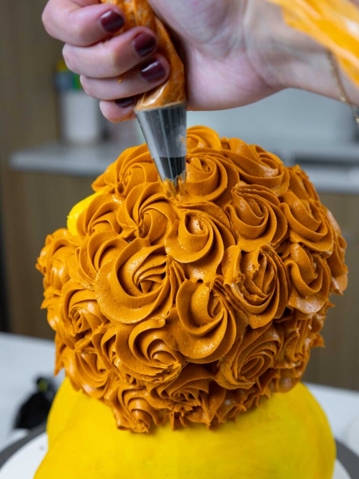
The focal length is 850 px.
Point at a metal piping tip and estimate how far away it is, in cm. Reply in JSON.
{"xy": [166, 140], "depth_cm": 46.2}
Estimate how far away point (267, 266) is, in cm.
48.1
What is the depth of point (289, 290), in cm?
48.8
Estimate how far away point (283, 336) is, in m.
0.495
